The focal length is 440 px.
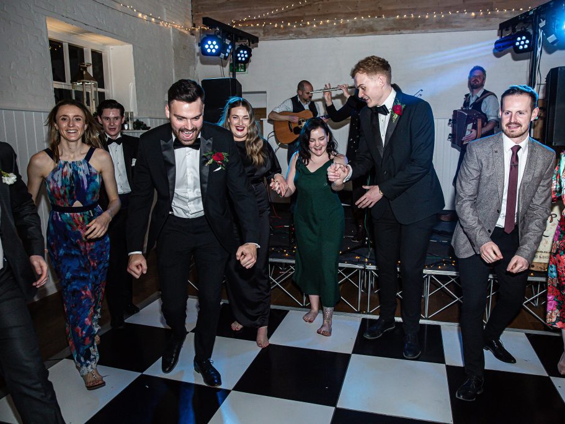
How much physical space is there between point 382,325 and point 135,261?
169 centimetres

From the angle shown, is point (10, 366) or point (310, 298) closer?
point (10, 366)

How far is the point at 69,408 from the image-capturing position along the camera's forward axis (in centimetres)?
224

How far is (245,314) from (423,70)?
5.03m

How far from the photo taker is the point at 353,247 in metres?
3.96

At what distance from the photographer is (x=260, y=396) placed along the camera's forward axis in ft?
7.55

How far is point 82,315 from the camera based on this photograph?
239 centimetres

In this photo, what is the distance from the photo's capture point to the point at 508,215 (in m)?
2.12

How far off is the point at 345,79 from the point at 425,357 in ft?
16.3

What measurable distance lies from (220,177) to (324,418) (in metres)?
1.29

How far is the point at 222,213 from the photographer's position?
7.49ft

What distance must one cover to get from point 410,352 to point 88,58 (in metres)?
4.94

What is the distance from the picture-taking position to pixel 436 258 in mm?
3542

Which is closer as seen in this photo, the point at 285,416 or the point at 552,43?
the point at 285,416

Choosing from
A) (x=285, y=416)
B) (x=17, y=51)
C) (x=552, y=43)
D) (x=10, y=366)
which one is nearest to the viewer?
(x=10, y=366)

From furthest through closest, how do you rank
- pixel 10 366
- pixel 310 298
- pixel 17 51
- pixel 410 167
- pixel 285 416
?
pixel 17 51, pixel 310 298, pixel 410 167, pixel 285 416, pixel 10 366

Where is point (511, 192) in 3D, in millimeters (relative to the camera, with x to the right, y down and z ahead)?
(1123, -94, 2115)

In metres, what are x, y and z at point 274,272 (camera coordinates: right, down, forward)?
(-0.08, 0.60, 4.33)

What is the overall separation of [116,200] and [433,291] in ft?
8.87

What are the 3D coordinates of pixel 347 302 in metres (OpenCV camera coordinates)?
(0.51, 0.71, 3.47)

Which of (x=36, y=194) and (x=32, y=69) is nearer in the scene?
(x=36, y=194)

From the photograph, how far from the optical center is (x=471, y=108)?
551 centimetres

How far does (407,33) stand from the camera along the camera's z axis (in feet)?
20.9
